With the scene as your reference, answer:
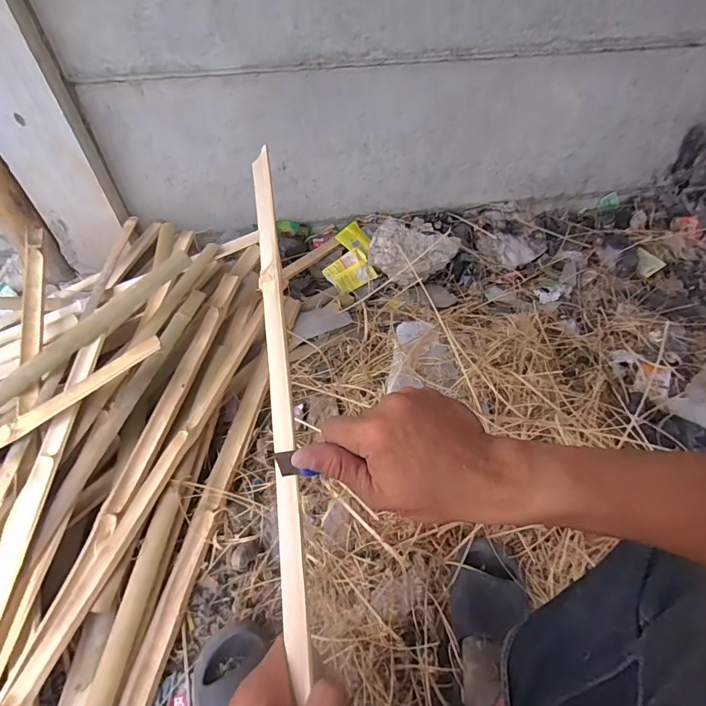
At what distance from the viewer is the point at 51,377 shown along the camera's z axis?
780 mm

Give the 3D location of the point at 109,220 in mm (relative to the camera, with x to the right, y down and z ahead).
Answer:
(-599, -326, 1039)

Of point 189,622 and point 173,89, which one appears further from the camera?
point 173,89

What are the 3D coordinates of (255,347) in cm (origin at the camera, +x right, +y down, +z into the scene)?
(-21.5, -1.3, 92.7)

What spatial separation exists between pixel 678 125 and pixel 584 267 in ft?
1.427

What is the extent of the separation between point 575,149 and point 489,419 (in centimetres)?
86.1

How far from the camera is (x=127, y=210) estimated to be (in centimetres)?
106.6

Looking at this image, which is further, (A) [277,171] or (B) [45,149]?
(A) [277,171]

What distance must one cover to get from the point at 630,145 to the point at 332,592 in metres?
1.323

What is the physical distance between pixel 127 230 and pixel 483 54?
2.998 feet

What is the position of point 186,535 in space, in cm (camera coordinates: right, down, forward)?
(-28.3, 31.0, 71.7)

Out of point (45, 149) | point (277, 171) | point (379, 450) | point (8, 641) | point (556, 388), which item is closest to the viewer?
point (379, 450)

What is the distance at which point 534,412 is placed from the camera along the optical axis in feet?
2.543

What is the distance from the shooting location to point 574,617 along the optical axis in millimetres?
440

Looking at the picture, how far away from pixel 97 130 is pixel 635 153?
137.3 cm

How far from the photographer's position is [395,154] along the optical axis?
3.555 feet

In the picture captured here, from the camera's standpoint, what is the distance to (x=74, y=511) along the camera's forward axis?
2.229 ft

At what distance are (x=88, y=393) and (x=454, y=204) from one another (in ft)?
3.393

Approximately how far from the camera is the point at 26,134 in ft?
2.835

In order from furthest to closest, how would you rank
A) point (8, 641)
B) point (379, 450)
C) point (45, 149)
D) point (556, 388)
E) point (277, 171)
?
point (277, 171) → point (45, 149) → point (556, 388) → point (8, 641) → point (379, 450)

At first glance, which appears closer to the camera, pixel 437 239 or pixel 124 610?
pixel 124 610

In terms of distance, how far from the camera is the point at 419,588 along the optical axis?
68.5 cm

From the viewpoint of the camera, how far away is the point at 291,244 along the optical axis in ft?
3.835
